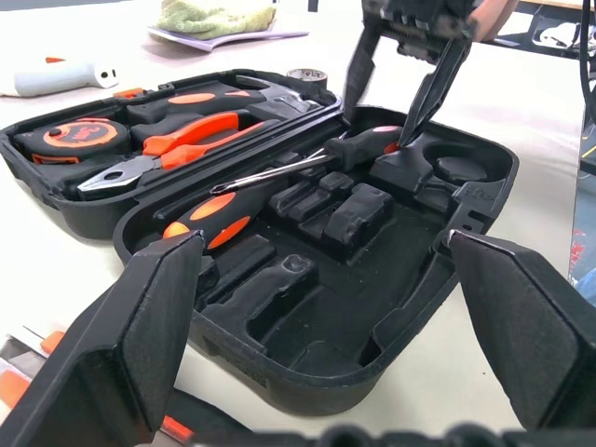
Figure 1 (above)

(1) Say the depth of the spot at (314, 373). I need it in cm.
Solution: 13.4 cm.
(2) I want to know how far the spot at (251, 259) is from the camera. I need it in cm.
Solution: It's 17.5 cm away.
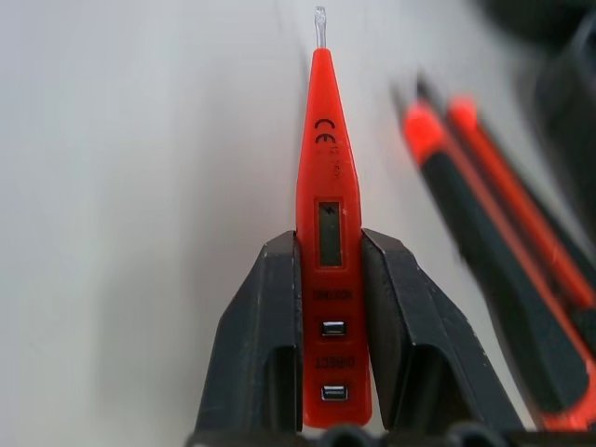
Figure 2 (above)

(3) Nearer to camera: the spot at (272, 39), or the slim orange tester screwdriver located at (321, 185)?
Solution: The slim orange tester screwdriver located at (321, 185) is in front.
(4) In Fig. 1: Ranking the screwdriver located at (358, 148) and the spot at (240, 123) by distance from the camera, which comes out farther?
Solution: Looks like the spot at (240, 123).
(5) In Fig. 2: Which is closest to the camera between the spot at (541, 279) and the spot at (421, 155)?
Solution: Should be the spot at (541, 279).
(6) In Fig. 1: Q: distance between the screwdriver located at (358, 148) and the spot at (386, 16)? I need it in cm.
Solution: Around 9.0 cm, point to point.
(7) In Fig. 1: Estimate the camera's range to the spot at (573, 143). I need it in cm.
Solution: The camera is 34.6 cm from the spot at (573, 143).
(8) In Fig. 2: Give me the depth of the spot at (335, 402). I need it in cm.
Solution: Looks like 8.3 cm.
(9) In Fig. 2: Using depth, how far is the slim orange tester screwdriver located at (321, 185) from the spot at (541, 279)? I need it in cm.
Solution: About 7.7 cm.
